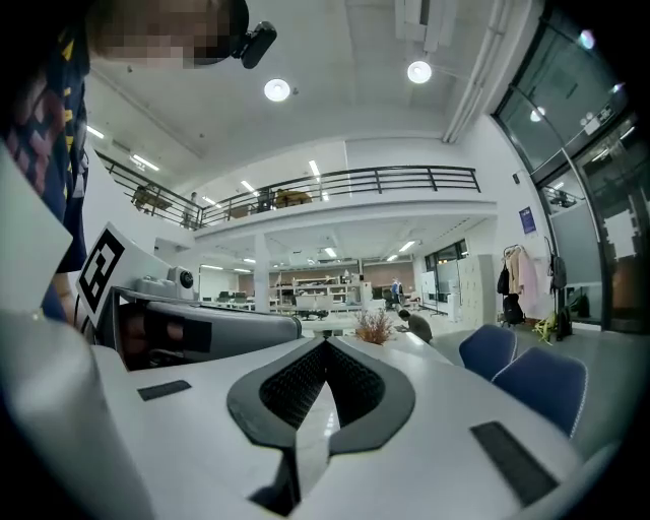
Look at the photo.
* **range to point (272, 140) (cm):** 332
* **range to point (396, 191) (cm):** 290
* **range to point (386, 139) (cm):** 325
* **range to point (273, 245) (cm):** 465
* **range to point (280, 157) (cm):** 465
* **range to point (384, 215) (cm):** 269
